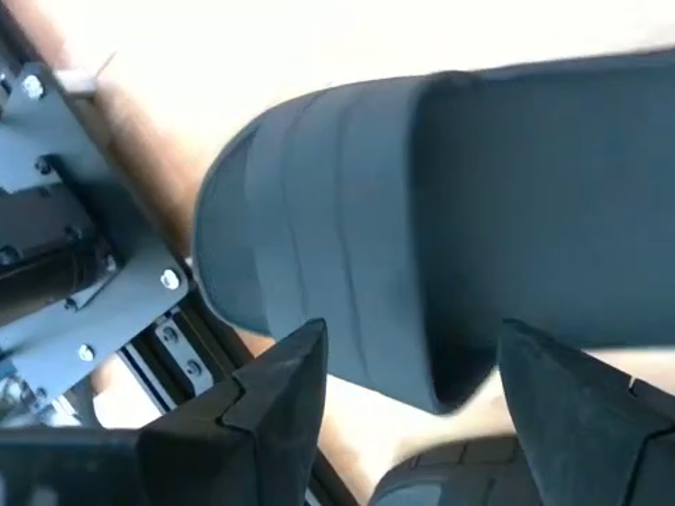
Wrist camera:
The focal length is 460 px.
lateral delta fingertips to the black slide seen at 567,196
Approximately 56 millimeters to the right.

Where is the black slide seen at 567,196 vertically relative to where my hand is pointing, in the wrist camera image?
Offset is 24 millimeters up.

Along the line the hand is pointing, how far ahead of the fingertips does the black slide seen at 567,196 lie?
Roughly 47 millimeters.

